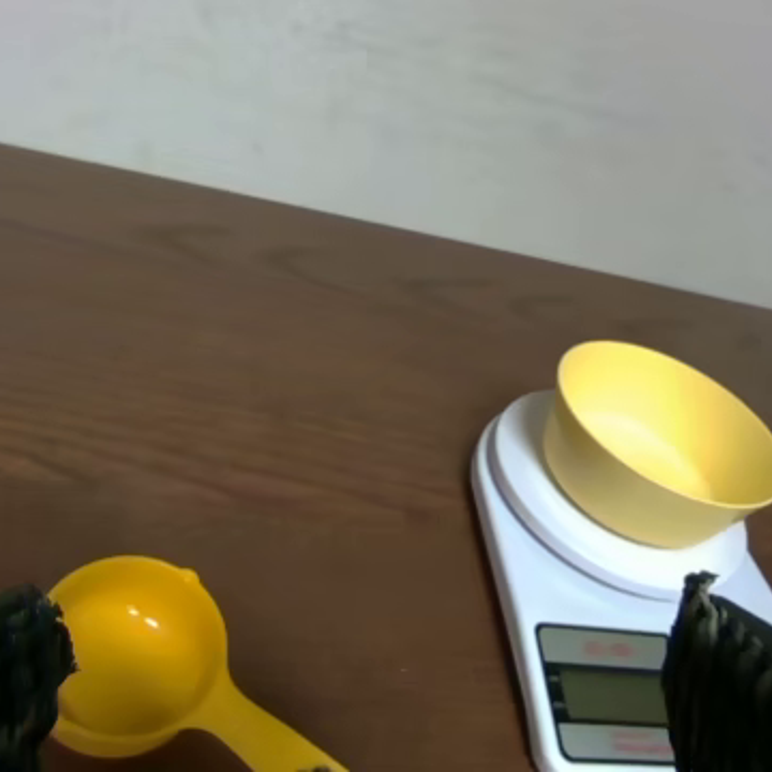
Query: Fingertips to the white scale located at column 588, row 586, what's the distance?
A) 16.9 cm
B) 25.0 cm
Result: B
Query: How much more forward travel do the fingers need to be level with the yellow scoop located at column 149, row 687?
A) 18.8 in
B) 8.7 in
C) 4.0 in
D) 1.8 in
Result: C
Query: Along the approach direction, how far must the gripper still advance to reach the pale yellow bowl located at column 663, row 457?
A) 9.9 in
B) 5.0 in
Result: A
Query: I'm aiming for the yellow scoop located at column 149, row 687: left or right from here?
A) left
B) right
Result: A
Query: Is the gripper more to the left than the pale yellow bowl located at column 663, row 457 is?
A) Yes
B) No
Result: A
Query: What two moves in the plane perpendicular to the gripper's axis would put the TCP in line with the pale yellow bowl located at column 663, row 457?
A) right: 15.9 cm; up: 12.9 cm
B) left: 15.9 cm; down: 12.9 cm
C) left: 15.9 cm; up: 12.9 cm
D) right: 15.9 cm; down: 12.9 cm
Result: D
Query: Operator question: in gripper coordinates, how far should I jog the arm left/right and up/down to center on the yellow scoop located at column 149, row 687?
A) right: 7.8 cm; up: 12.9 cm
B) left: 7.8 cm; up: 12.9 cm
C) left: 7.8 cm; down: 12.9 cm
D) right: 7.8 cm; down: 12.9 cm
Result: C
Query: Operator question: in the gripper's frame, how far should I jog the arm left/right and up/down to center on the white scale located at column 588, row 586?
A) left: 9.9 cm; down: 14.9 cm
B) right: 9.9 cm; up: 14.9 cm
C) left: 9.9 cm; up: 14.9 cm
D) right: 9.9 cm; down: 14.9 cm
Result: D
